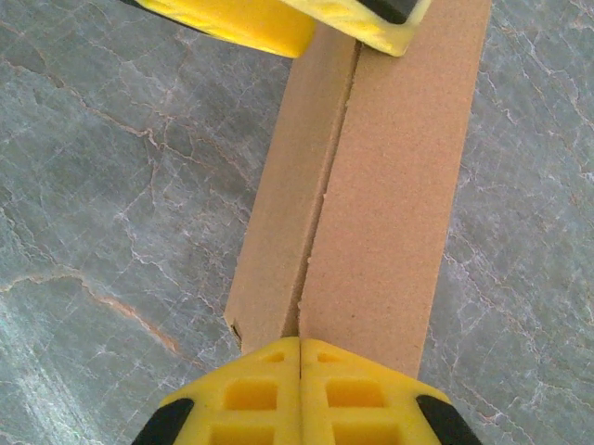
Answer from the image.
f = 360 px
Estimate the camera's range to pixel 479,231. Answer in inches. About 11.0 inches
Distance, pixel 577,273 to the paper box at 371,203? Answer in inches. About 11.4 inches
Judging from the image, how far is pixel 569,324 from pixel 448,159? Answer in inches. About 10.7 inches
